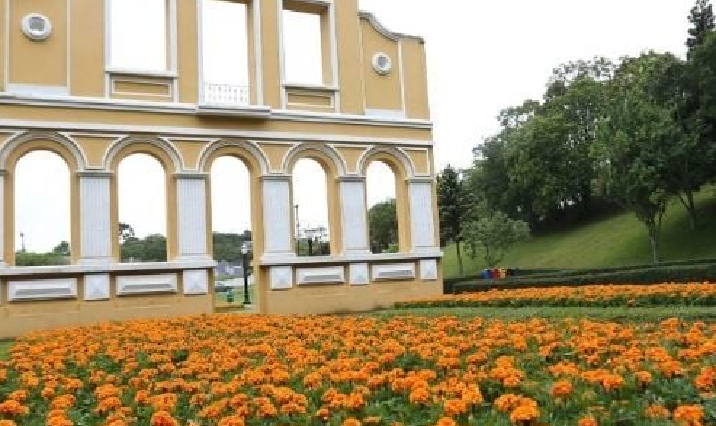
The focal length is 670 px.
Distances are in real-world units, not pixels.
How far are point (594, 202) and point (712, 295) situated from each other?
37062mm

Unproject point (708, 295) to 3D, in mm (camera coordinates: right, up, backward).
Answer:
(4685, -1109, -8857)

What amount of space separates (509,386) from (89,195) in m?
12.0

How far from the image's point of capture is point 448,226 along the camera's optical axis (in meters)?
42.6

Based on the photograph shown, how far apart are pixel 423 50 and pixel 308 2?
130 inches

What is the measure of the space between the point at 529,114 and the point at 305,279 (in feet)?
124

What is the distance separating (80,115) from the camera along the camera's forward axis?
45.8ft

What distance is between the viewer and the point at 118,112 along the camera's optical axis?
14.3 meters

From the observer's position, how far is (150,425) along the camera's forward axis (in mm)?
3566

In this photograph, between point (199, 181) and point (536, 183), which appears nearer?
point (199, 181)

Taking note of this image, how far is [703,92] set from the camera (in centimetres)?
3058

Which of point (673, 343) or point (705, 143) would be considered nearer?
point (673, 343)

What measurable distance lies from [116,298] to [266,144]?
466cm

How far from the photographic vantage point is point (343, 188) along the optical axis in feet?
52.5

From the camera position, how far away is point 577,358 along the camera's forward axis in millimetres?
4585

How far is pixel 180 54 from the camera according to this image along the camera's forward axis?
1519 centimetres

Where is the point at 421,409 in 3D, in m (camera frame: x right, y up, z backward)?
(0.33, -1.02, -3.46)

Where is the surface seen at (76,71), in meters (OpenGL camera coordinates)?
(-5.88, 2.94, -14.16)

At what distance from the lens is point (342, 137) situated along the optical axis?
52.9ft

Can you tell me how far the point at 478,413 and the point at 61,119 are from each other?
12.7 metres

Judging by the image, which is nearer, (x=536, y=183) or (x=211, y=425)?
(x=211, y=425)

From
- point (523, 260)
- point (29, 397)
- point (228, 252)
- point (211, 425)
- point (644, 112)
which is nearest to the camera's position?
point (211, 425)

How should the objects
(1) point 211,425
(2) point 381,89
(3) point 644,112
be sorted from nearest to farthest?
(1) point 211,425 < (2) point 381,89 < (3) point 644,112
